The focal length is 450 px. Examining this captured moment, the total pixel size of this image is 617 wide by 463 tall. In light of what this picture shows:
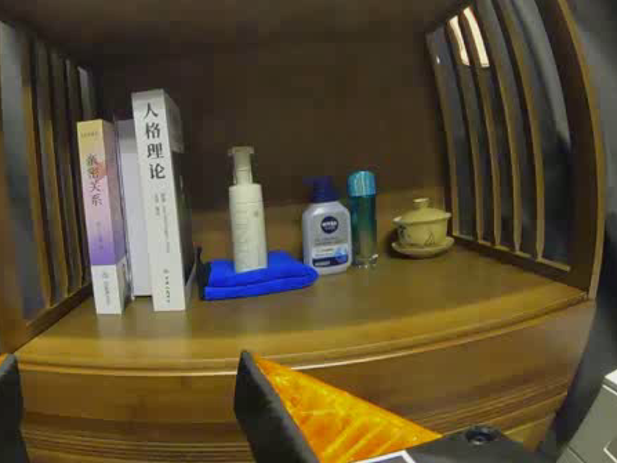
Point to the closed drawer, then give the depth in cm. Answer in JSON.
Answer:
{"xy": [141, 401], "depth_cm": 32.4}

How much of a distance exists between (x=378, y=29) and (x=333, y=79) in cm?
11.7

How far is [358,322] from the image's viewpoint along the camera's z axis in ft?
1.382

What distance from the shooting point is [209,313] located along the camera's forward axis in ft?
1.511

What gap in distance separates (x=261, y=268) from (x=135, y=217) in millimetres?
162

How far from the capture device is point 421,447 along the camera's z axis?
90mm

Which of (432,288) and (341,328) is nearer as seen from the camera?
(341,328)

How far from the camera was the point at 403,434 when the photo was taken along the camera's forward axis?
10.5 centimetres

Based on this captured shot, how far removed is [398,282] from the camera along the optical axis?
1.757 feet

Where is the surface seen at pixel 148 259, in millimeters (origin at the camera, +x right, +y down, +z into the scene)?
(-179, 38, 491)

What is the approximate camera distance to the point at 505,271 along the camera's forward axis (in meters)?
0.520

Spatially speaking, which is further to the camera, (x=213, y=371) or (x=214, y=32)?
(x=214, y=32)

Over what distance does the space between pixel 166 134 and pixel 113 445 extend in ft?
1.167

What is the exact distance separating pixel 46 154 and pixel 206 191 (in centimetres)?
26.2

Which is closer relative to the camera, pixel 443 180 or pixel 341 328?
pixel 341 328

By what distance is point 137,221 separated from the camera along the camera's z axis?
18.89 inches

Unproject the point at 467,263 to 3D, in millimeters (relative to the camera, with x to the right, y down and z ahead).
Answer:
(217, 52, 580)

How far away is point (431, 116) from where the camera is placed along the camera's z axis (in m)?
0.700
